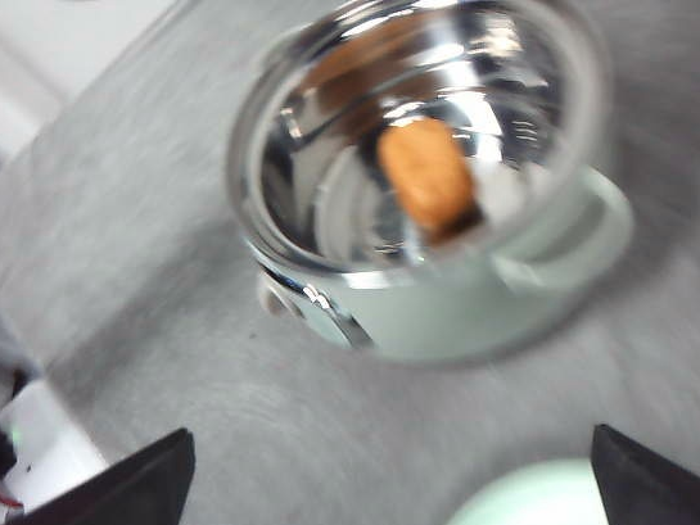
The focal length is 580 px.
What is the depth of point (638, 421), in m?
0.357
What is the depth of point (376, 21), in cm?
40.6
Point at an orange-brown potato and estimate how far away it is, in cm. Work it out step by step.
Position in the image: (421, 157)
Opposite edges: (406, 125), (453, 224)
Apparent size = √((453 - 406)² + (224 - 125)²) = 110 px
Physical size ≈ 7.6 cm
Depth = focal length × physical size / apparent size = 580 × 7.6 / 110 = 40.1 cm
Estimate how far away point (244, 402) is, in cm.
45.7
